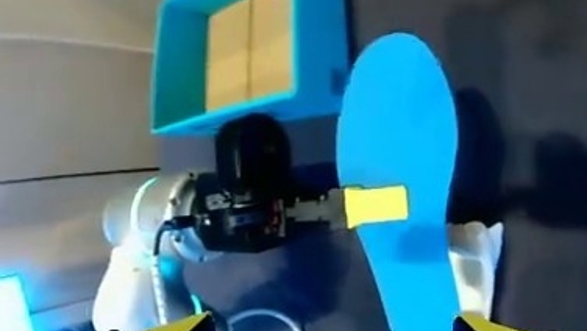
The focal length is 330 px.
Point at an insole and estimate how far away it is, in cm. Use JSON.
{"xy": [398, 174], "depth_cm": 21.9}
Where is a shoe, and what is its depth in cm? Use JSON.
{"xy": [469, 270], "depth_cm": 36.4}
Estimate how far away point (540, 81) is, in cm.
35.1
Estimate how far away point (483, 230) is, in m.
0.358
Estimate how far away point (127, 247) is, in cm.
31.4
